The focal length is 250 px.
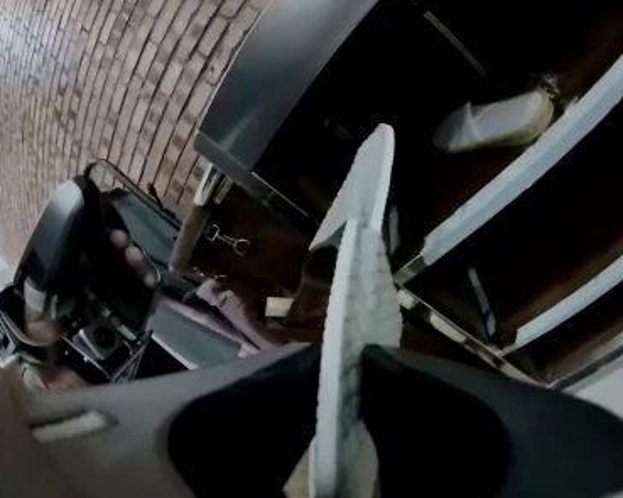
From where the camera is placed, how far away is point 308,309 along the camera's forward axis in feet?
1.18

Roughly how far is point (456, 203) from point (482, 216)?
0.06 meters

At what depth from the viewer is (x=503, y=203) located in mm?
246

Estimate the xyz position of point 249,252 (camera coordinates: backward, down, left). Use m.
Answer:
(-0.389, 0.006, 0.095)

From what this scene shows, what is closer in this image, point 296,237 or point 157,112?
point 296,237

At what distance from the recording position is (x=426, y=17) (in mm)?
410

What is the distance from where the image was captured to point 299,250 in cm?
37.6

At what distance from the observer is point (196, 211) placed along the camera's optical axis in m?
0.34

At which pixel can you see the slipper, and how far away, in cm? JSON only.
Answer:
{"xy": [495, 124], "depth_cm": 26.5}

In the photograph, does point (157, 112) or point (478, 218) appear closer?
point (478, 218)

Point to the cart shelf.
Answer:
(613, 108)

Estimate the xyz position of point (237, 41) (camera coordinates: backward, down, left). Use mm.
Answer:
(-568, -561, 223)

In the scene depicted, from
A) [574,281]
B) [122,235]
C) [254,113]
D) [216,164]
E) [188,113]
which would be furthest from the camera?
[188,113]

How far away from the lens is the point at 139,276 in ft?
0.61

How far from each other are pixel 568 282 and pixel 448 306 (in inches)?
9.67

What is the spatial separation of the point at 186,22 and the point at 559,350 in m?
1.29

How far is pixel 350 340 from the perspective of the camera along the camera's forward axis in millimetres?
102

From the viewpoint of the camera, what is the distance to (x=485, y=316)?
0.47 m

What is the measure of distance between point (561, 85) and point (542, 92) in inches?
1.12
